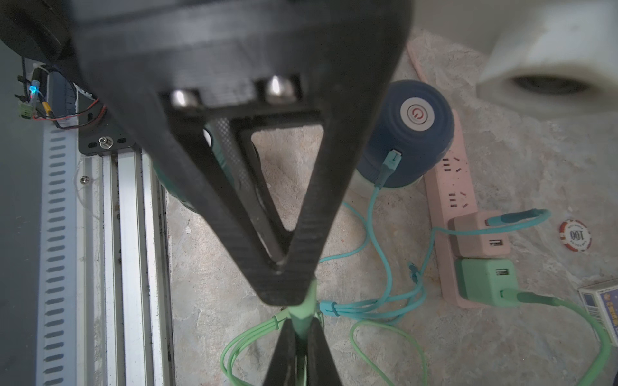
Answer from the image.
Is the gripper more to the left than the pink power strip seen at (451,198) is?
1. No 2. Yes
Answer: 2
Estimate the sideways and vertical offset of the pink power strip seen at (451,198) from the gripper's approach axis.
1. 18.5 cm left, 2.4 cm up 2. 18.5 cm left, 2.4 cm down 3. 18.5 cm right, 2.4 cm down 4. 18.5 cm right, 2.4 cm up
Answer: 3
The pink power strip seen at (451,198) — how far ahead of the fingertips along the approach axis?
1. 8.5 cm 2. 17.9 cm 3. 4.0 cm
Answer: 2
